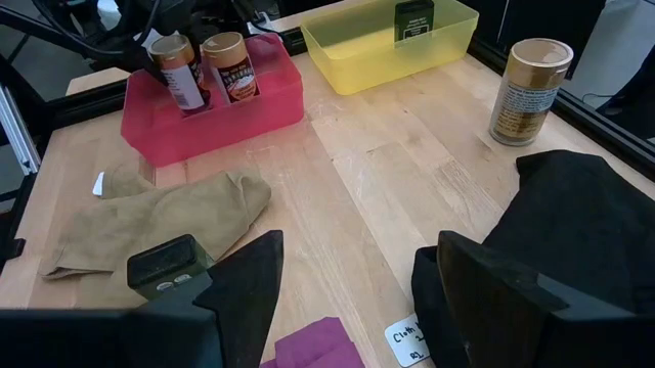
Would a gripper starting at the right edge of the image have more or less risk of hitting the khaki cloth seen at (210,209) than one at the left edge?
Less

If the camera had to dodge the tan cylinder seen at (539,59), which way should it dodge, right or left?
Left

Would denying that the white tag seen at (403,333) is to the right of the tan cylinder seen at (539,59) be a mistake?
No

